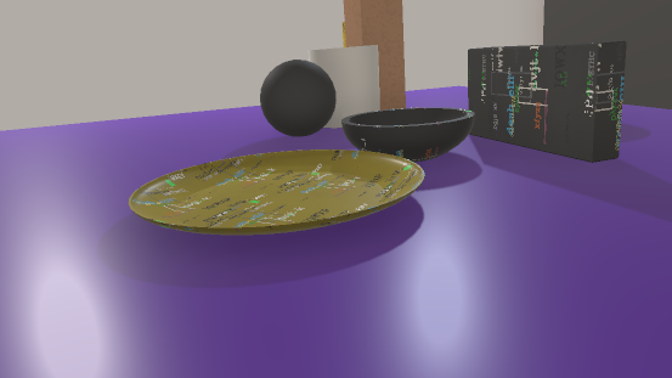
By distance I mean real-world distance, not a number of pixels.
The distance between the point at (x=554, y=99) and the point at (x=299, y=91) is 8 inches.
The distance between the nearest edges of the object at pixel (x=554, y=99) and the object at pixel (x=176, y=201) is 4 inches.
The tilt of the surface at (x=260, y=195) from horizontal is 0°.
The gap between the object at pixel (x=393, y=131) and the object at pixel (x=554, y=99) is 1 inch.
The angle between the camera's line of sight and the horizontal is 15°.
